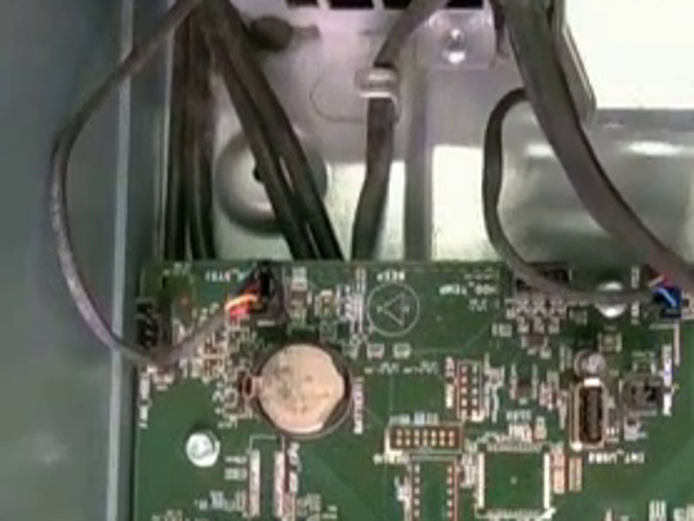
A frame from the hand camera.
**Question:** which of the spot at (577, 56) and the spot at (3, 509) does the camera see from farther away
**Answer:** the spot at (3, 509)

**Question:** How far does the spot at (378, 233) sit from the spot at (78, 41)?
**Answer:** around 79 mm

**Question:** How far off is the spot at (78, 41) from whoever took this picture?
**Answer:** around 220 mm

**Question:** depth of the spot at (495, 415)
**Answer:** around 223 mm

